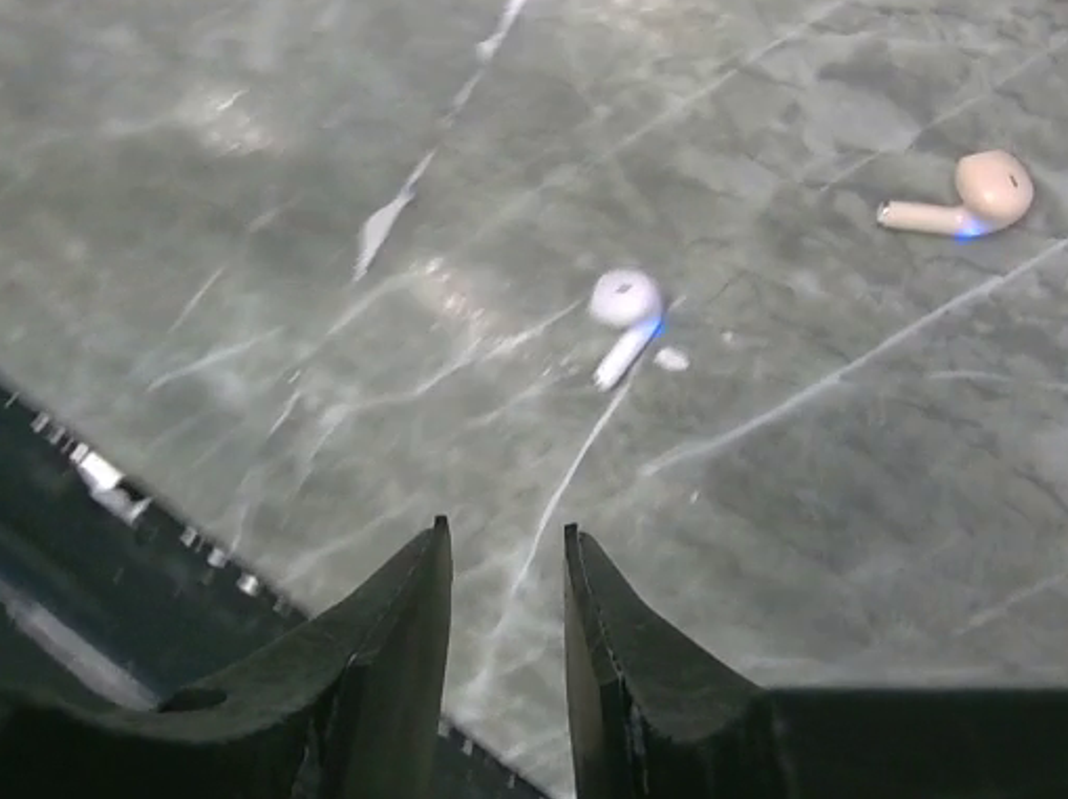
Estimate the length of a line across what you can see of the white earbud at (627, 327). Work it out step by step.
Real size ~ 2.6 cm
Endpoints: (624, 269), (630, 367)
Size in the image = sqrt((630 - 624)**2 + (367 - 269)**2) = 98 px
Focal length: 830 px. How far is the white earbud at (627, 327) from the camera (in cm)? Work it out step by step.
Depth = focal length * real size / size in the image = 830 * 2.6 / 98 = 22.0 cm
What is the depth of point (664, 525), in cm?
23.0
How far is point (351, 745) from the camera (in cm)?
7.3
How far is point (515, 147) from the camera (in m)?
0.214
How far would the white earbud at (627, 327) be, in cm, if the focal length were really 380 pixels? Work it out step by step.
Depth = focal length * real size / size in the image = 380 * 2.6 / 98 = 10.1 cm
